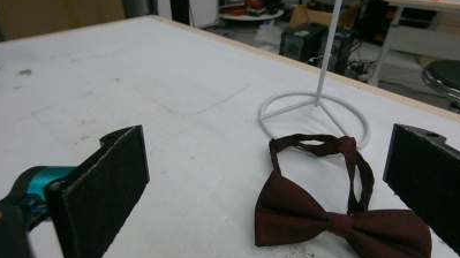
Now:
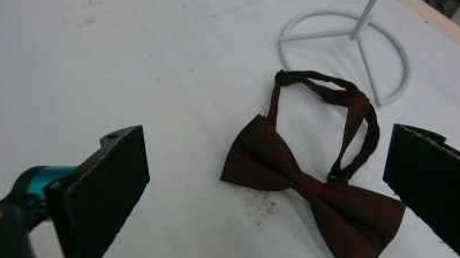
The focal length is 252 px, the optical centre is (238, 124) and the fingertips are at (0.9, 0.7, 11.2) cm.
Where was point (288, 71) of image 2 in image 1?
[278, 138]
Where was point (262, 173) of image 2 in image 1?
[294, 223]
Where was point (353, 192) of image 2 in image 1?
[378, 214]
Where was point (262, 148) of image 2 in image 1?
[286, 199]
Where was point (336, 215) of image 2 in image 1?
[375, 241]
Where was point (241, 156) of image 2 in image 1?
[268, 214]
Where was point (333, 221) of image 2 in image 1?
[375, 247]
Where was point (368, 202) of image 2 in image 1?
[394, 219]
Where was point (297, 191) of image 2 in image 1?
[331, 231]
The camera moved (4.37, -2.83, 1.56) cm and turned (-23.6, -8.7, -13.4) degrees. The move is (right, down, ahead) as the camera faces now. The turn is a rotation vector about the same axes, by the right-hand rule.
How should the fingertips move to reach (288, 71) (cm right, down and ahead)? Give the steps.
Match in image 1: (278, 138)
Lens distortion: small
Corrected for the turn = (278, 138) rotated by (23.6, 8.7, 13.4) degrees = (330, 45)
Disparity in x = 330 - 288 = 42 px
Pixels from centre = 330 - 238 = 92 px
Depth = (focal length * move right - pixels from centre * move ahead) / disparity = (252 * 4.37 - 92 * 1.56) / 42 = (1101.24 - 143.52) / 42 = 957.72 / 42 = 22.8 cm
Right of the camera = (x - centre x) * depth / focal length = (288 - 238) * 22.8 / 252 = 4.5 cm
Down from the camera = (y - centre y) * depth / focal length = (71 - 124) * 22.8 / 252 = -4.8 cm
Offset = (right, down, depth) - fingertips = (4.5, -4.8, 22.8) - (0.9, 0.7, 11.2) = (3.6, -5.5, 11.6) cm
If I closed now, would that point be between the fingertips? no
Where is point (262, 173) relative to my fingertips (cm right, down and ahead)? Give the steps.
Match in image 1: (294, 223)
Lens distortion: small
Corrected for the turn = (294, 223) rotated by (23.6, 8.7, 13.4) degrees = (318, 131)
Disparity in x = 318 - 262 = 56 px
Pixels from centre = 318 - 238 = 80 px
Depth = (focal length * move right - pixels from centre * move ahead) / disparity = (252 * 4.37 - 80 * 1.56) / 56 = (1101.24 - 124.8) / 56 = 976.44 / 56 = 17.4 cm
Right of the camera = (x - centre x) * depth / focal length = (262 - 238) * 17.4 / 252 = 1.7 cm
Down from the camera = (y - centre y) * depth / focal length = (173 - 124) * 17.4 / 252 = 3.4 cm
Offset = (right, down, depth) - fingertips = (1.7, 3.4, 17.4) - (0.9, 0.7, 11.2) = (0.8, 2.7, 6.2) cm
If I closed now, would that point be between the fingertips? no
